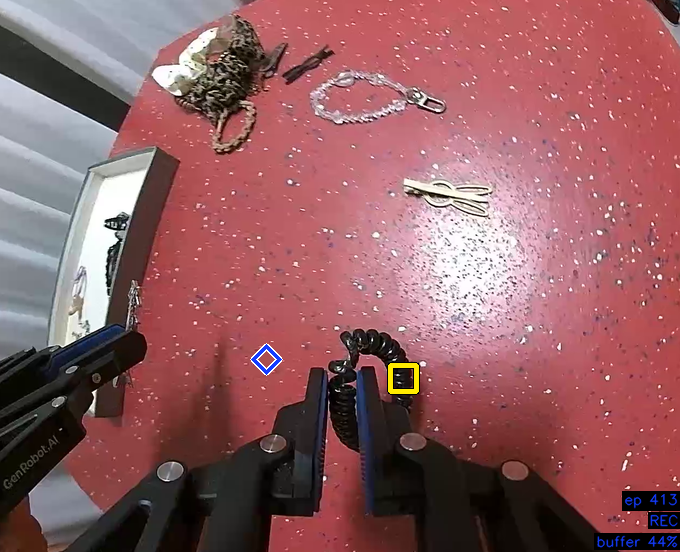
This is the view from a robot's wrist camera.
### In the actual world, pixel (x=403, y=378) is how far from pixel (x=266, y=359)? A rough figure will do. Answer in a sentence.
A string stretched from pixel (x=403, y=378) to pixel (x=266, y=359) would measure 120mm.

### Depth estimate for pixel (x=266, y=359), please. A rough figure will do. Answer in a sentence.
The depth of pixel (x=266, y=359) is 222mm.

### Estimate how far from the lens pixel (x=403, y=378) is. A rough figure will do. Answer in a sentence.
In camera coordinates, pixel (x=403, y=378) has a depth of 132mm.

